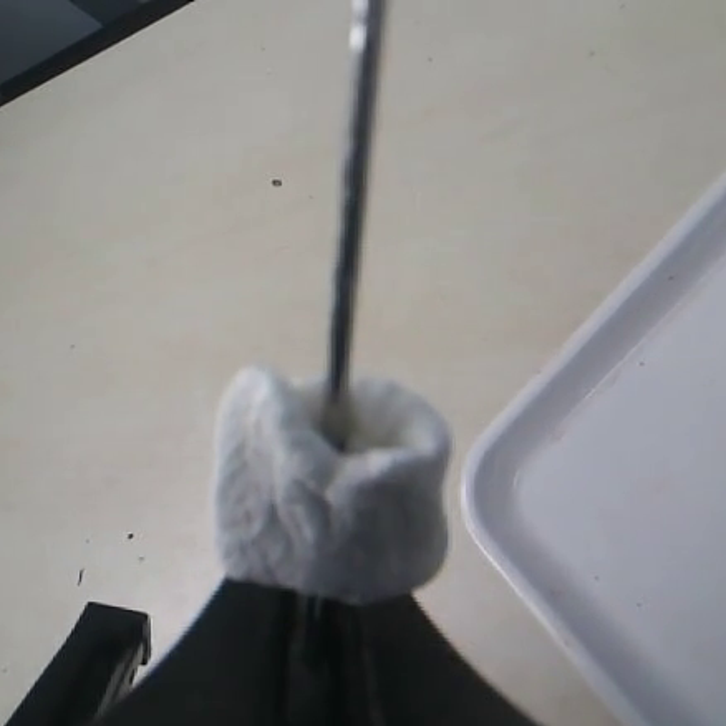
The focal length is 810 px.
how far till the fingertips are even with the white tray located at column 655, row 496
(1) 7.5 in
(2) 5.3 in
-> 2
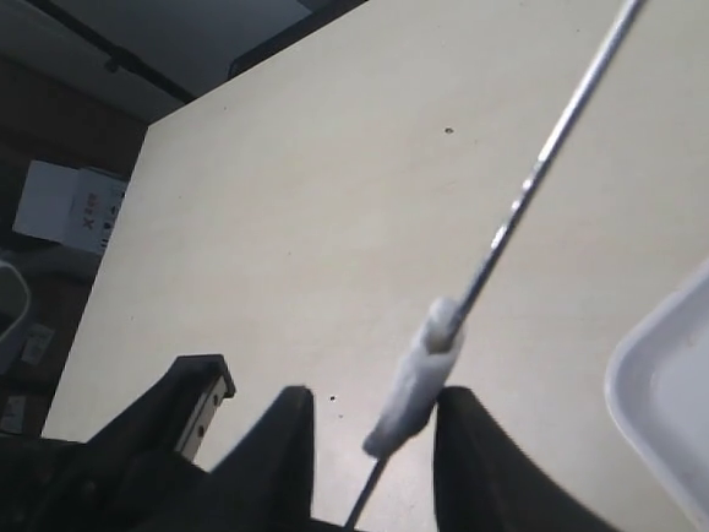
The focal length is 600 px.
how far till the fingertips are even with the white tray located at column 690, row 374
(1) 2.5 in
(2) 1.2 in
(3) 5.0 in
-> 3
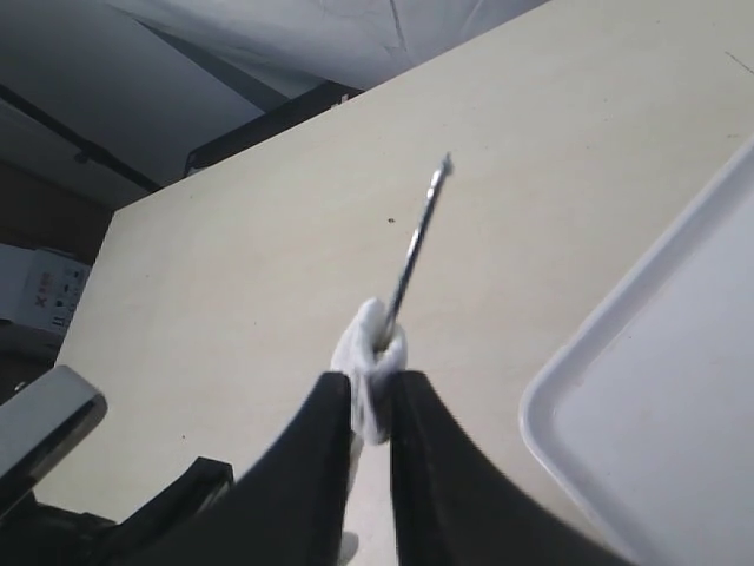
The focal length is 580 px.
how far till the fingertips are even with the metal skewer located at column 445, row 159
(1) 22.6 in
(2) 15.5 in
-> 2
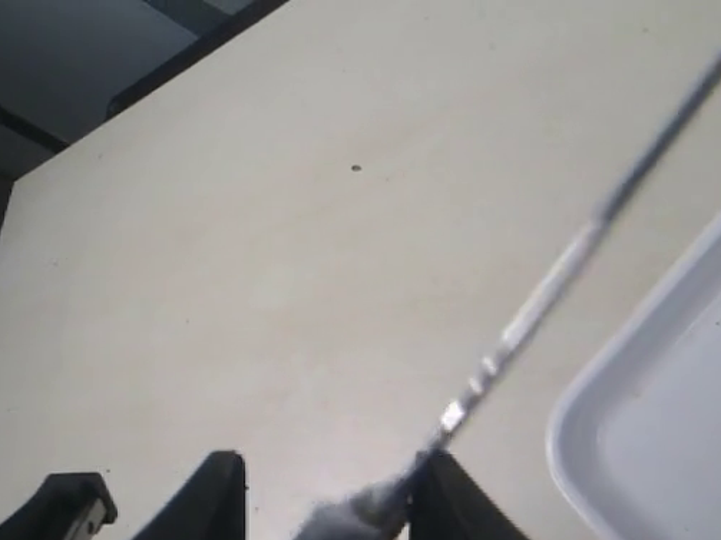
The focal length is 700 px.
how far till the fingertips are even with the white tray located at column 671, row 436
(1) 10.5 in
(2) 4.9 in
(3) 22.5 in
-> 2
